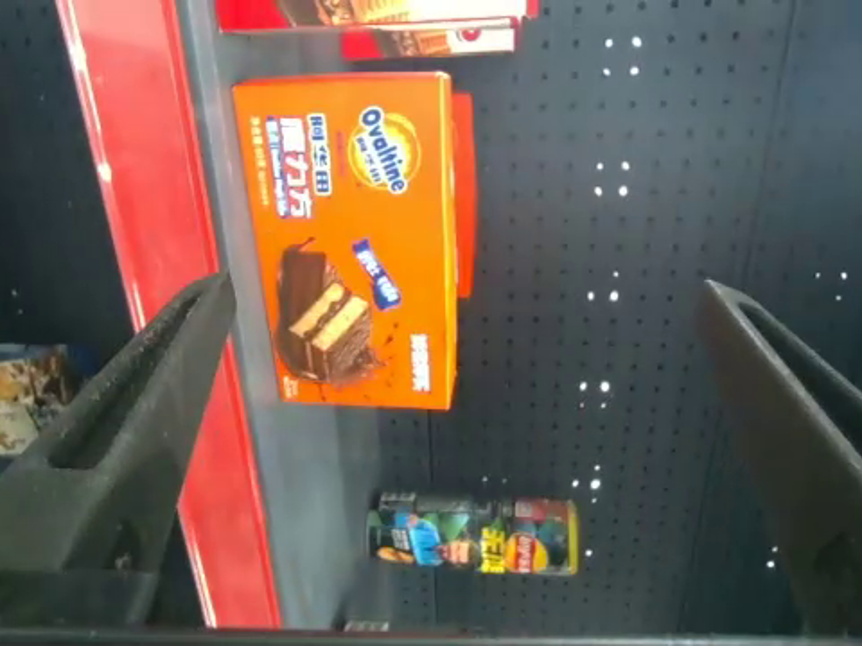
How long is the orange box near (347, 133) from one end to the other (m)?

~0.166m

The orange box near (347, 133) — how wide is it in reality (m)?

~0.096m

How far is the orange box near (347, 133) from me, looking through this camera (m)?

~0.262m

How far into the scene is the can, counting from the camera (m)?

~0.564m

